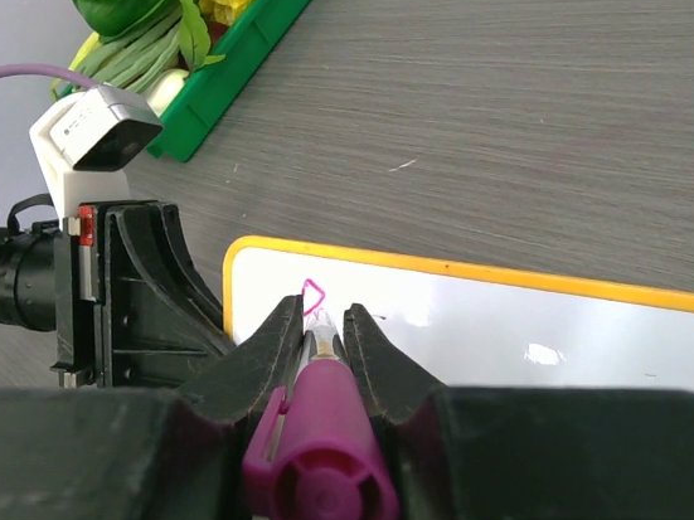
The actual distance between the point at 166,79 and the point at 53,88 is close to 6 inches.
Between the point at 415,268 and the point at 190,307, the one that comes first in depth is the point at 415,268.
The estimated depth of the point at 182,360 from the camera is 10 inches.
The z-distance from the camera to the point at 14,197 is 24 inches.
